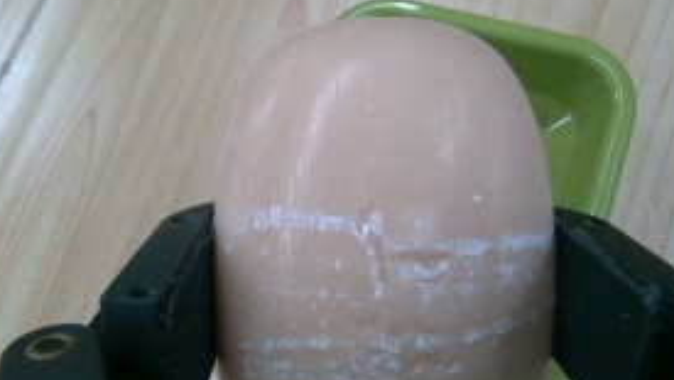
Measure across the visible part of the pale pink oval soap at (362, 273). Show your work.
Real size ≈ 5.3 cm
Edges: (216, 273), (552, 273)
Size in pixels = 552 - 216 = 336 px
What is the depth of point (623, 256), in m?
0.077
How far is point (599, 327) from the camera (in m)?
0.077
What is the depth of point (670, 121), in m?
0.179
